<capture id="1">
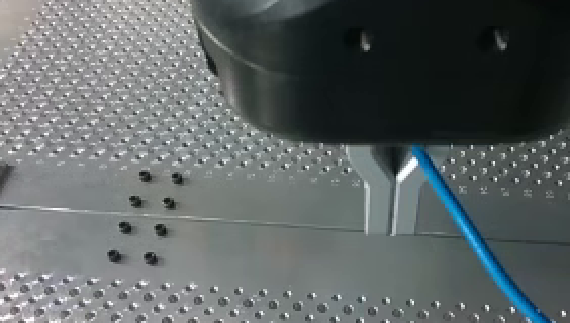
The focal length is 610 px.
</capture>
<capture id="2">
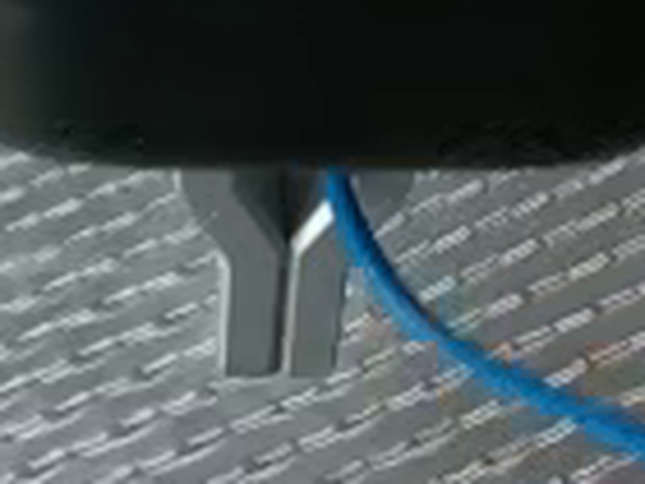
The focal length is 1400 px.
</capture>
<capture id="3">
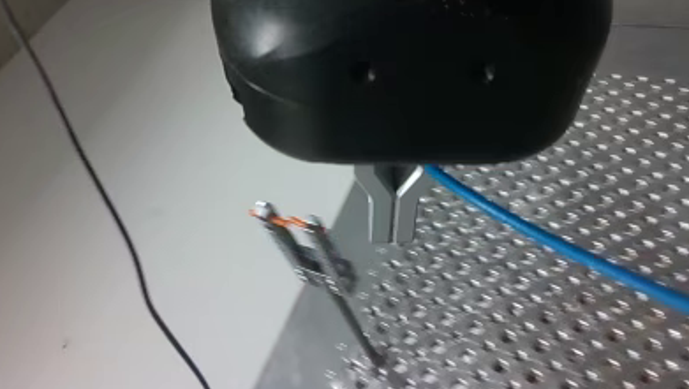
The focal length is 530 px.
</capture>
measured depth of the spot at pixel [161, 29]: 202.7 centimeters
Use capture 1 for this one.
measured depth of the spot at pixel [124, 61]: 71.2 centimeters
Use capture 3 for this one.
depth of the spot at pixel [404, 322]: 36.9 centimeters
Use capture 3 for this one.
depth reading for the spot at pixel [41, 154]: 176.8 centimeters
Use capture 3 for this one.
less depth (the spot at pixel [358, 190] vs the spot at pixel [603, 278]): the spot at pixel [603, 278]
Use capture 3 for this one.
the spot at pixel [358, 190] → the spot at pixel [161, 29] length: 182.9 centimeters
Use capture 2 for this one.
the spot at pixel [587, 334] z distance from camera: 40.1 centimeters
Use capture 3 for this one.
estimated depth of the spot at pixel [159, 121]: 168.8 centimeters
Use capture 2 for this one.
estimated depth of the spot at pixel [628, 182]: 43.7 centimeters
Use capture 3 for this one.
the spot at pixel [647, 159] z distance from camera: 39.5 centimeters
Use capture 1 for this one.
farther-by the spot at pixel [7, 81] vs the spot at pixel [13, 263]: 16.3 centimeters
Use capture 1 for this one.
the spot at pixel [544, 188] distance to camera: 55.4 centimeters
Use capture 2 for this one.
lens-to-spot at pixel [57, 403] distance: 39.0 centimeters
